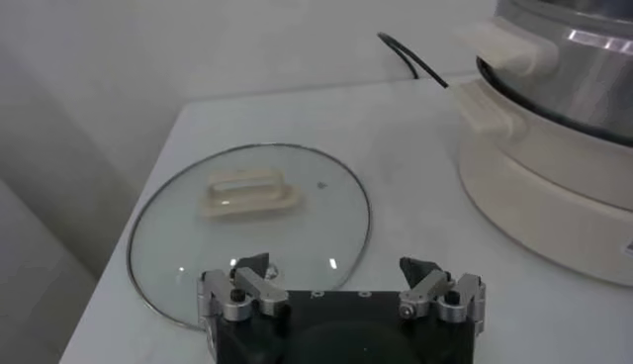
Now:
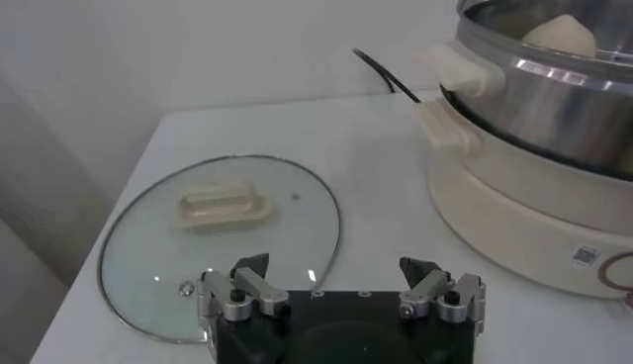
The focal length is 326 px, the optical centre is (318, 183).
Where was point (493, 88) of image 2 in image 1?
[542, 64]
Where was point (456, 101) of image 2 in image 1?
[496, 82]
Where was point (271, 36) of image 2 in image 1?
[293, 22]
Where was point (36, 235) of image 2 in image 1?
[63, 226]
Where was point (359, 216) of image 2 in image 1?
[388, 204]
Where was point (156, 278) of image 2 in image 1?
[181, 268]
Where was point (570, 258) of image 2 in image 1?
[622, 248]
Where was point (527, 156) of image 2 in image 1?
[579, 138]
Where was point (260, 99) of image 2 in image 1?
[281, 88]
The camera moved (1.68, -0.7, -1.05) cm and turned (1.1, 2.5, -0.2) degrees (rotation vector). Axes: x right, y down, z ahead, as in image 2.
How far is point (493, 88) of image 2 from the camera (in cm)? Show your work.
Same point in image 1: (542, 64)
Lens distortion: small
Corrected for the turn = (542, 64) rotated by (-1.1, -2.5, 0.2) degrees = (521, 75)
Disparity in x = 521 - 493 = 28 px
Pixels from centre = 521 - 318 = 203 px
Depth = (focal length * move right - pixels from centre * move ahead) / disparity = (326 * 1.68 - 203 * (-1.05)) / 28 = (547.68 - (-213.15)) / 28 = 760.83 / 28 = 27.2 cm
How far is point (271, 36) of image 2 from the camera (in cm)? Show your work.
Same point in image 1: (293, 22)
Lens distortion: small
Corrected for the turn = (293, 22) rotated by (-1.1, -2.5, 0.2) degrees = (279, 29)
Disparity in x = 279 - 271 = 8 px, too small to triangulate
Depth by eye: about 57.3 cm
